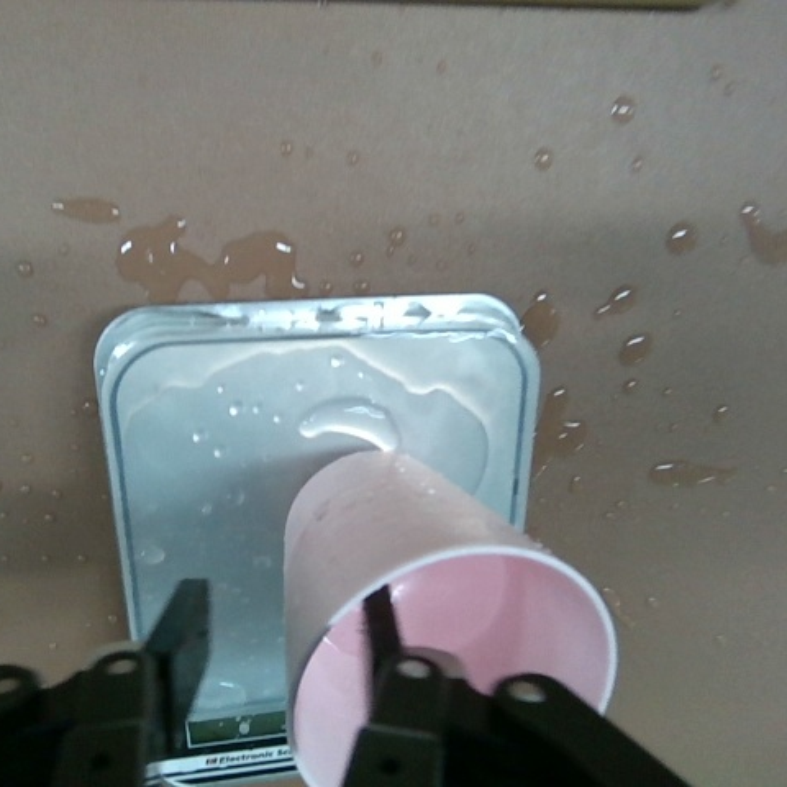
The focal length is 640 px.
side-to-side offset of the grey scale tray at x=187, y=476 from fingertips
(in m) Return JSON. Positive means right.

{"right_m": -0.033}

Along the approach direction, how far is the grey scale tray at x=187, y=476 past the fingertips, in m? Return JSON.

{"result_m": 0.042}

